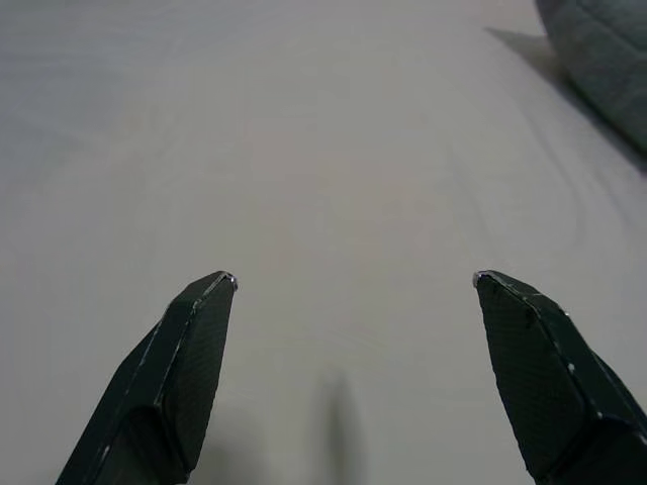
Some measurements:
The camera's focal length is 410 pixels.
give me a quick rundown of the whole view Two dark gripper fingers reach in from the bottom corners, spread apart over a pale, slightly wrinkled surface. A grey-green, soft-looking object is partly visible in the top right and casts a shadow. The rest of the surface is empty apart from some faint shadows near the bottom.
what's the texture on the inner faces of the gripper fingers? fine ridged or grid-like texture
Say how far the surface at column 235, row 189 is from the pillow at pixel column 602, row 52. 387 mm.
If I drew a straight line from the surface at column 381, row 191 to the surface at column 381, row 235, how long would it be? 52 mm.
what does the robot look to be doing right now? The gripper is open over a mostly empty pale surface with nothing between its fingers, so the exact task isn't clear.
